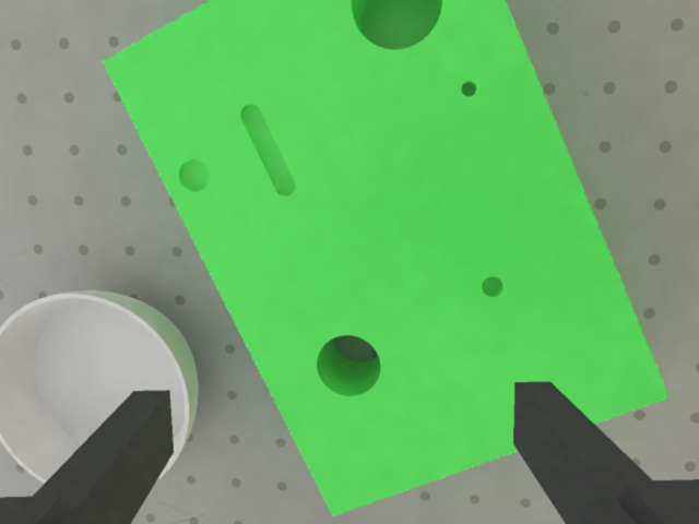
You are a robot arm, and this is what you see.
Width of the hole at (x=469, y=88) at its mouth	0.005 metres
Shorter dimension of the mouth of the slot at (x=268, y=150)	0.007 metres
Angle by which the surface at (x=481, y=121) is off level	0°
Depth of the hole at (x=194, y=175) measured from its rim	0.003 metres
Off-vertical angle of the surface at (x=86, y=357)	90°
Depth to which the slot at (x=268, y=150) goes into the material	0.003 metres
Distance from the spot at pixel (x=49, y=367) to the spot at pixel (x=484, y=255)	0.195 metres
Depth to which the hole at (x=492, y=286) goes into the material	0.004 metres
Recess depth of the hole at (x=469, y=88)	0.006 metres
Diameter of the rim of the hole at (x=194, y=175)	0.011 metres
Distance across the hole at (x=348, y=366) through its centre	0.023 metres
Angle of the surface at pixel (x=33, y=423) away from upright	17°
